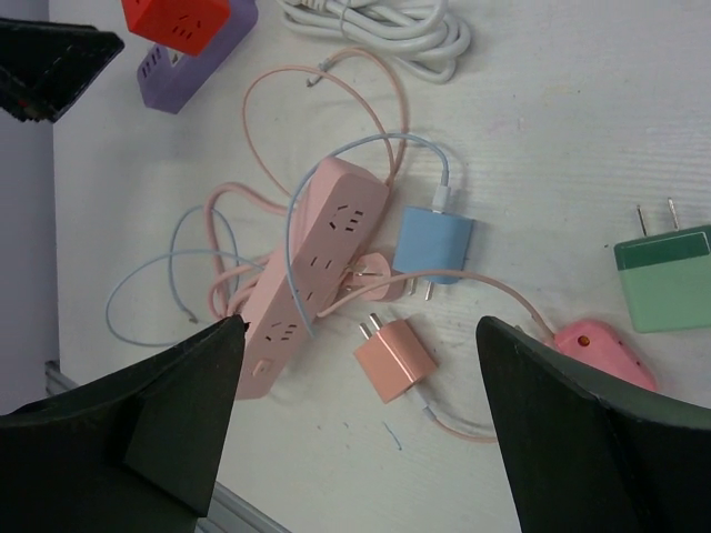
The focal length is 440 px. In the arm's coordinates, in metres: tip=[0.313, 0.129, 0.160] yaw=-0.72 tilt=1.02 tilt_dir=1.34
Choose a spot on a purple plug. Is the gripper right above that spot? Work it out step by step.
Purple plug: pixel (171, 77)
Where the gripper would land: (508, 297)
Gap right in the picture ≈ -0.310 m
Gap up in the picture ≈ 0.199 m
Picture right, in the arm's axes = (cos(yaw), sin(yaw)) = (cos(-0.72), sin(-0.72)) = (0.752, -0.659)
Picture up, in the arm's axes = (-sin(yaw), cos(yaw)) = (0.659, 0.752)
Move = gap right × picture right + gap up × picture up = -0.310 × (0.752, -0.659) + 0.199 × (0.659, 0.752) = (-0.102, 0.354) m
Target = tip + move = (0.313, 0.129) + (-0.102, 0.354) = (0.211, 0.483) m
Distance to move = √((-0.102)² + 0.354²) = 0.368 m
Lined up (within 0.02 m)? 0.368 ≥ 0.02, so no
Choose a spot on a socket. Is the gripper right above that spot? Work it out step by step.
Socket: pixel (339, 210)
Where the gripper would land: (508, 297)
Gap right in the picture ≈ -0.087 m
Gap up in the picture ≈ 0.054 m
Picture right, in the arm's axes = (cos(yaw), sin(yaw)) = (cos(-0.72), sin(-0.72)) = (0.752, -0.659)
Picture up, in the arm's axes = (-sin(yaw), cos(yaw)) = (0.659, 0.752)
Move = gap right × picture right + gap up × picture up = -0.087 × (0.752, -0.659) + 0.054 × (0.659, 0.752) = (-0.030, 0.098) m
Target = tip + move = (0.313, 0.129) + (-0.030, 0.098) = (0.283, 0.227) m
Distance to move = √((-0.030)² + 0.098²) = 0.102 m
Lined up (within 0.02 m)? 0.102 ≥ 0.02, so no
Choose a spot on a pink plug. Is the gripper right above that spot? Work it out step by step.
Pink plug: pixel (589, 341)
Where the gripper would land: (508, 297)
Gap right in the picture ≈ 0.047 m
Gap up in the picture ≈ -0.020 m
Picture right, in the arm's axes = (cos(yaw), sin(yaw)) = (cos(-0.72), sin(-0.72)) = (0.752, -0.659)
Picture up, in the arm's axes = (-sin(yaw), cos(yaw)) = (0.659, 0.752)
Move = gap right × picture right + gap up × picture up = 0.047 × (0.752, -0.659) + (-0.020) × (0.659, 0.752) = (0.022, -0.046) m
Target = tip + move = (0.313, 0.129) + (0.022, -0.046) = (0.335, 0.083) m
Distance to move = √(0.022² + (-0.046)²) = 0.051 m
Lined up (within 0.02 m)? 0.051 ≥ 0.02, so no
